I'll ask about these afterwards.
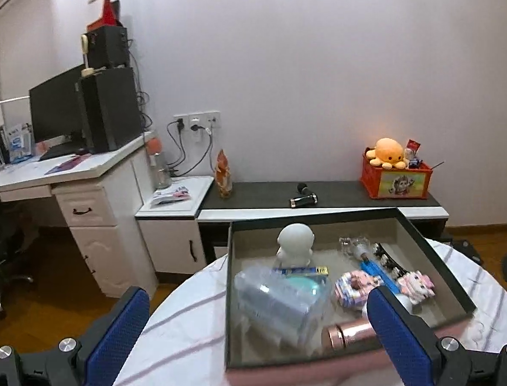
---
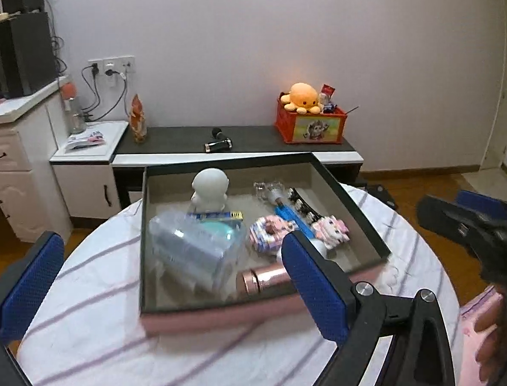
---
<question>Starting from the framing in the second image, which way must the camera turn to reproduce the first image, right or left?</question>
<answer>left</answer>
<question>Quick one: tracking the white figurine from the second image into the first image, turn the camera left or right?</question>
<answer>right</answer>
